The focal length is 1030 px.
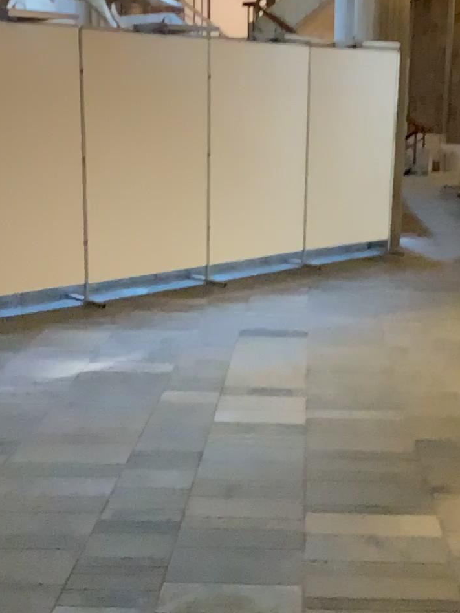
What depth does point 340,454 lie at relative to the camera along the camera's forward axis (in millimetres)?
4364

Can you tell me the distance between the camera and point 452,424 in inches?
184

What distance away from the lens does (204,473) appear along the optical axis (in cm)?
417

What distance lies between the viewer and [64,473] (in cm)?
416

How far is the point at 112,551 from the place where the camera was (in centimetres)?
353
